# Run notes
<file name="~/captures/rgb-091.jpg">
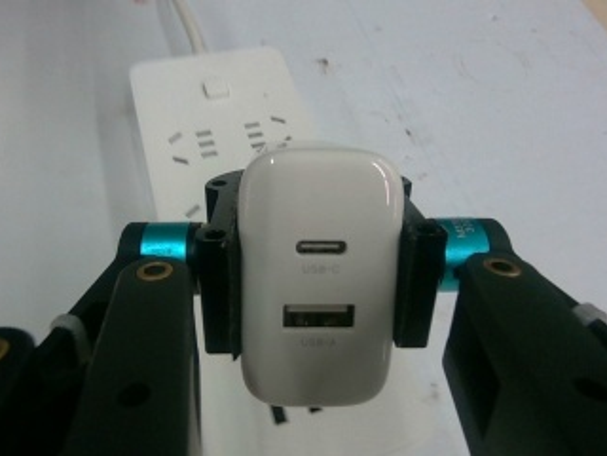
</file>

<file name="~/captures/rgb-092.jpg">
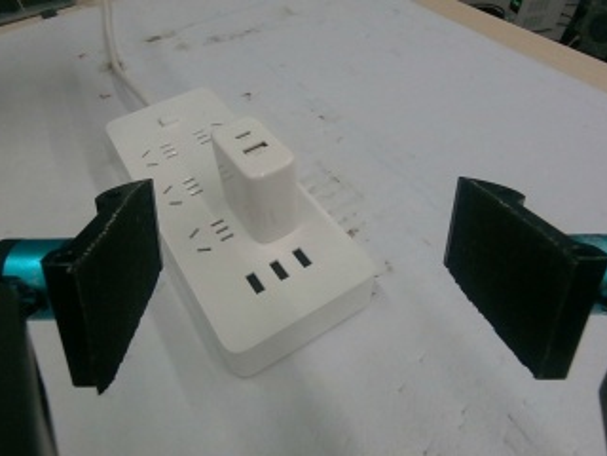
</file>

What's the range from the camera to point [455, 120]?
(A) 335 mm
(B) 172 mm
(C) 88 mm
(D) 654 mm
A
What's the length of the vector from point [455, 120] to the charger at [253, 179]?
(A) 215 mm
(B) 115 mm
A
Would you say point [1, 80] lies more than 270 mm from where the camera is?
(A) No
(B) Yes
B
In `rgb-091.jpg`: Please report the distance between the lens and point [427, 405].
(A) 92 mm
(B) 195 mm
B
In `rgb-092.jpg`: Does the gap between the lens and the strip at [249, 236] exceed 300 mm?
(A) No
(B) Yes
A
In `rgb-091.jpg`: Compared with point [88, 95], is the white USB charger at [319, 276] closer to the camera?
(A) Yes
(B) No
A
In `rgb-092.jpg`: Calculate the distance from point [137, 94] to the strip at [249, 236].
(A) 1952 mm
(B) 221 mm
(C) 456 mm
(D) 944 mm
B
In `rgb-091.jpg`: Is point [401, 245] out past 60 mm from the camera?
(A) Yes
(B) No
A
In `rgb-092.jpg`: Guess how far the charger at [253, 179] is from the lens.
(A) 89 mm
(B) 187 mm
B
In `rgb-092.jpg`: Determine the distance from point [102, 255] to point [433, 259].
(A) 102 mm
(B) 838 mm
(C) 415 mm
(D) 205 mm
D
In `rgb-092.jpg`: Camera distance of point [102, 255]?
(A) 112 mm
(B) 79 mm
B
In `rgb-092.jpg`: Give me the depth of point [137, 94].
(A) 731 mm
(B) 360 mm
B
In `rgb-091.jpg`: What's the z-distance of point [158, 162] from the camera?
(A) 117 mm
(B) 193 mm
B
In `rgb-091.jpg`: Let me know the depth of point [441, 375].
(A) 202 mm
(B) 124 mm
A
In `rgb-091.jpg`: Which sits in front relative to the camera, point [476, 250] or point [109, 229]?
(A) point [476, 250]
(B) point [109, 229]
A
